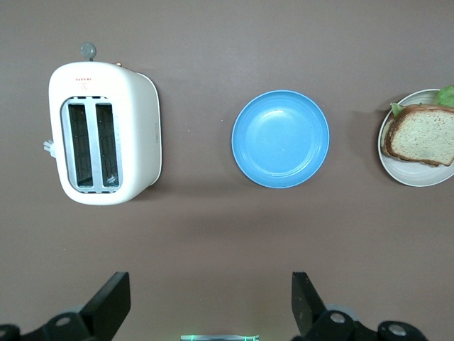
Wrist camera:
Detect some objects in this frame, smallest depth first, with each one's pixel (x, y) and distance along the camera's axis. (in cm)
1. white toaster: [106, 149]; 45.1 cm
2. sandwich: [422, 133]; 51.0 cm
3. blue plate: [280, 138]; 57.6 cm
4. white plate: [414, 174]; 58.7 cm

